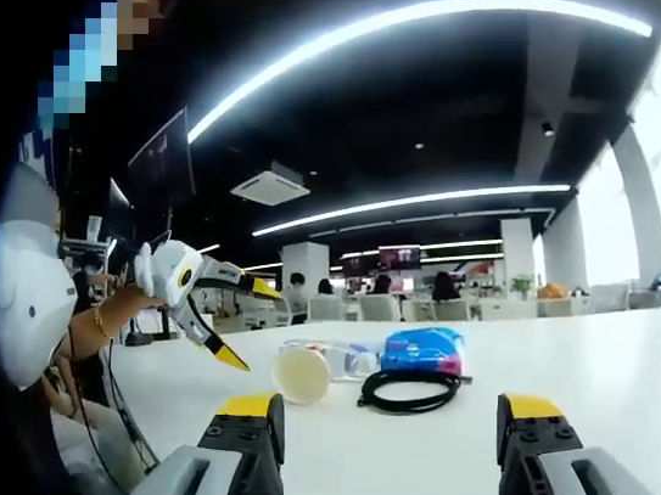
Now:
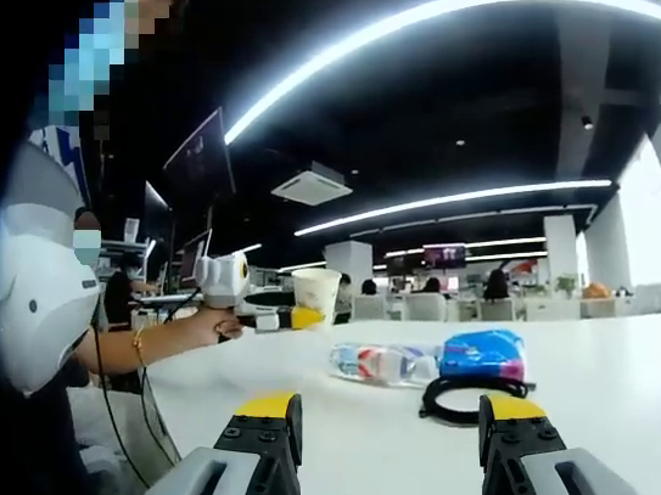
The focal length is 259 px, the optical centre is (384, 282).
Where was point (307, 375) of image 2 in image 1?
[261, 372]
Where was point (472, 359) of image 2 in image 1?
[412, 355]
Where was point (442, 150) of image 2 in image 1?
[402, 153]
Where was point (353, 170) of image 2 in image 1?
[312, 172]
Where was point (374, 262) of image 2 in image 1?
[330, 263]
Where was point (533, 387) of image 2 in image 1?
[469, 380]
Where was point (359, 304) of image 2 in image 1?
[315, 305]
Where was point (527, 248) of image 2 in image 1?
[484, 250]
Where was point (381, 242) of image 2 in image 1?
[338, 243]
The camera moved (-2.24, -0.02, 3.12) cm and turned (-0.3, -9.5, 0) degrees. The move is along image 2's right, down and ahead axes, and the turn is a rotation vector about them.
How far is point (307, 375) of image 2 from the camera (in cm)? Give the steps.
In image 1: (261, 372)
Lens distortion: too large to triangulate
Depth ≈ 43.1 cm
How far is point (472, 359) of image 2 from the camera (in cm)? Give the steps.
In image 1: (412, 355)
Lens distortion: too large to triangulate
Depth ≈ 37.1 cm
